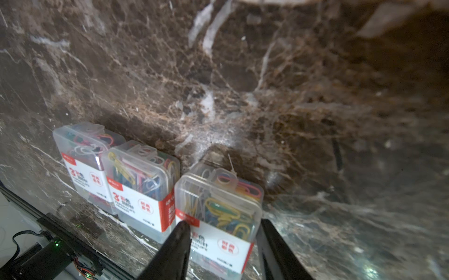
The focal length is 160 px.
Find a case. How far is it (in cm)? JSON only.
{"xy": [83, 140], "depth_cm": 12.0}
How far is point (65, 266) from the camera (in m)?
0.349
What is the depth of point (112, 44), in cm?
9.8
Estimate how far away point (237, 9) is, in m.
0.066
